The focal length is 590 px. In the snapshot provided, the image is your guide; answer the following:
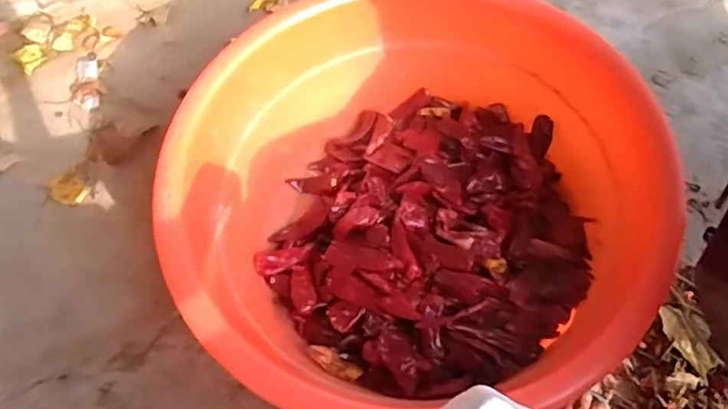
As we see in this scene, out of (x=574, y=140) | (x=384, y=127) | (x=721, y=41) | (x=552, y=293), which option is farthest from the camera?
(x=721, y=41)

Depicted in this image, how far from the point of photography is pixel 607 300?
64.2cm

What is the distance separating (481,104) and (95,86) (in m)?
0.68

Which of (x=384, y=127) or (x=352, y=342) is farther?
(x=384, y=127)

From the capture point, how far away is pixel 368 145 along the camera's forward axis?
877 mm

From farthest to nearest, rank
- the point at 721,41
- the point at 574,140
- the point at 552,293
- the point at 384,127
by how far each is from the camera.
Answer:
1. the point at 721,41
2. the point at 384,127
3. the point at 574,140
4. the point at 552,293

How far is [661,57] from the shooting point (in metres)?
0.99

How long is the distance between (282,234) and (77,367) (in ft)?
1.05

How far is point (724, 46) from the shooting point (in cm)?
97.5

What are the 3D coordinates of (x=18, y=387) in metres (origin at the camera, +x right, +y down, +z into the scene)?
(-0.449, 0.240, 0.825)

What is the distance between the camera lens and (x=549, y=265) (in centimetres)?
73.1

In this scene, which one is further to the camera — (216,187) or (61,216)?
(61,216)

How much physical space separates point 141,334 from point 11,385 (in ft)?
0.55

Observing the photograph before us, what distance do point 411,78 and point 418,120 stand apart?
0.07 metres

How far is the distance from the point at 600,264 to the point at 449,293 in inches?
8.00

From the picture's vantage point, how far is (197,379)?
2.674ft

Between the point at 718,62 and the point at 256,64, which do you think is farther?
the point at 718,62

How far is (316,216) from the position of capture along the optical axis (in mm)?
861

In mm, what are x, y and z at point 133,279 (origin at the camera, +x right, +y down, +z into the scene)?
(-324, 107, 878)

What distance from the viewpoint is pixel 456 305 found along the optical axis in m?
0.71

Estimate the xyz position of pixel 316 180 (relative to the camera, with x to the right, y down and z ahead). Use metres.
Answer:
(-0.068, -0.036, 0.905)

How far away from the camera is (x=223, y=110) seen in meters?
0.76

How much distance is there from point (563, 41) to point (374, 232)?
1.164 ft
